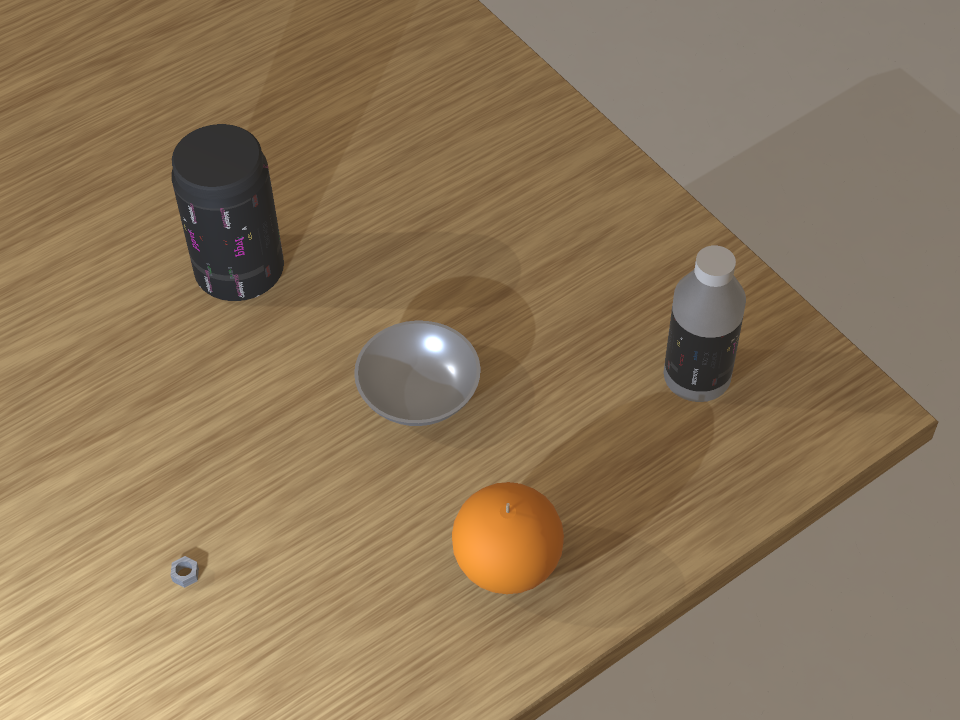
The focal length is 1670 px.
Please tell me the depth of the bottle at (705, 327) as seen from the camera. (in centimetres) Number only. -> 129
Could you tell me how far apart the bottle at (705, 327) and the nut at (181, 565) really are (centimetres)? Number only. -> 44
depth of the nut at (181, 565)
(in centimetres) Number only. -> 128
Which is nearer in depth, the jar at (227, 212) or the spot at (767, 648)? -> jar at (227, 212)
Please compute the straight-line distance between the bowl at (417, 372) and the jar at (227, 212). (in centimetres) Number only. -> 20
